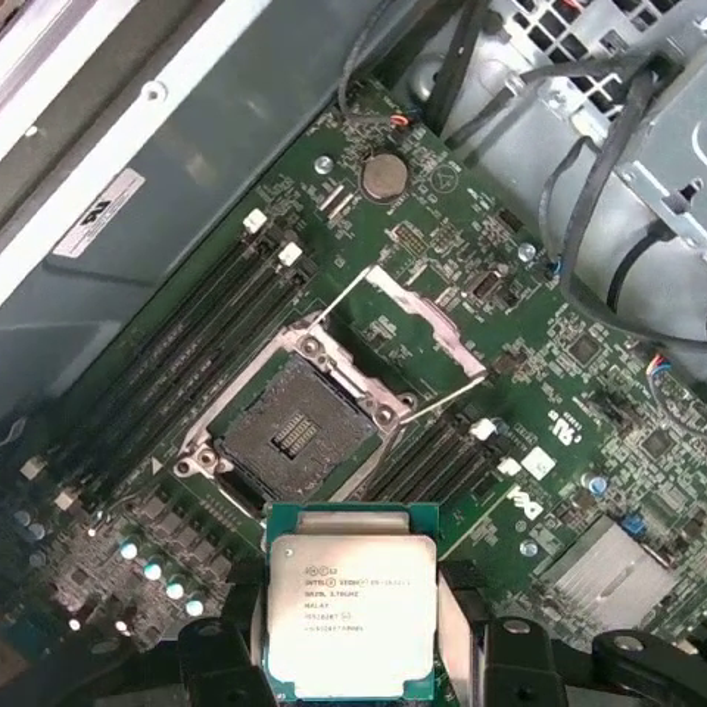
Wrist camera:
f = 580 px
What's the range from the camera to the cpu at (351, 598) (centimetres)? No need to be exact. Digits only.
14
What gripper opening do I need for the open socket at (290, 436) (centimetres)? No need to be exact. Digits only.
9
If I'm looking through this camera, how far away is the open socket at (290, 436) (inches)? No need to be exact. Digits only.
11
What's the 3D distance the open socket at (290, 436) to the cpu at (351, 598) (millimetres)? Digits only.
134
